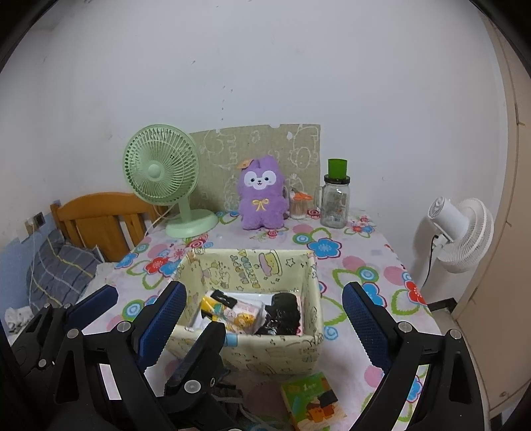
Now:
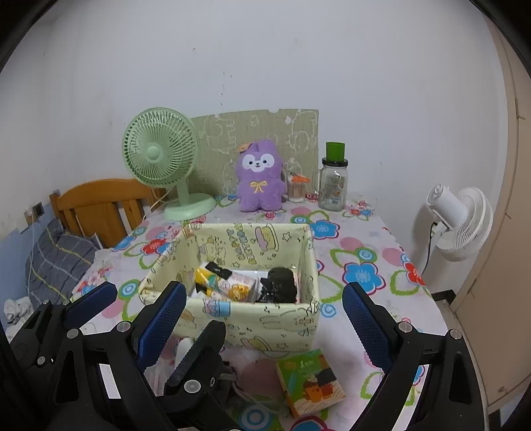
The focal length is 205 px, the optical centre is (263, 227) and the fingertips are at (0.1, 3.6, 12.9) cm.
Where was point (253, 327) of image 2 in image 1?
[259, 355]
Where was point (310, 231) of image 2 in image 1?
[314, 258]
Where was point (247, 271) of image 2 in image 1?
[250, 295]
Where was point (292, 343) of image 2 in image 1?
[296, 367]
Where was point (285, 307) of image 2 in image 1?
[290, 339]
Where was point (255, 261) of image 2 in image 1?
[258, 285]
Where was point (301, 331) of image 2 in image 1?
[305, 358]
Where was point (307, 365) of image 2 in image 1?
[310, 388]
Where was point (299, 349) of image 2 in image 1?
[303, 372]
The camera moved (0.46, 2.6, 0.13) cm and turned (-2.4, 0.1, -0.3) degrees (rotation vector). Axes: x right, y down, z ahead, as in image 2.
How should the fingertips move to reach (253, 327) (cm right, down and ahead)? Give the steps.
Match in image 1: (259, 355)
Lens distortion: too large to triangulate
Depth ≈ 18.9 cm
Right of the camera ≈ -1.0 cm
Down from the camera ≈ 10.1 cm
From the fingertips = (right, down, depth) − fingertips = (-1.0, 10.1, 18.9) − (0.1, 3.6, 12.9) = (-1.1, 6.5, 6.0) cm
Between the fingers? no
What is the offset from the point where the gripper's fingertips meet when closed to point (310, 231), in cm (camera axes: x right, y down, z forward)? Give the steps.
Match in image 1: (314, 258)
Lens distortion: small
With the camera's turn undone = (314, 258) rotated by (2.4, -0.1, 0.3) degrees = (313, 250)
Shift in y = 250 − 231 = 19 px
Pixels from centre = 250 − 227 = 23 px
Depth = (focal length × move down − pixels from centre × move ahead) ÷ shift = (205 × 2.6 − 23 × 0.13) ÷ 19 = (533 − 2.99) ÷ 19 = 530.01 ÷ 19 = 27.9 cm
Right of the camera = (x − centre x) × depth ÷ focal length = (310 − 263) × 27.9 ÷ 205 = 6.4 cm
Down from the camera = (y − centre y) × depth ÷ focal length = (231 − 227) × 27.9 ÷ 205 = 0.5 cm
From the fingertips = (right, down, depth) − fingertips = (6.4, 0.5, 27.9) − (0.1, 3.6, 12.9) = (6.3, -3.1, 15.0) cm
Between the fingers? no
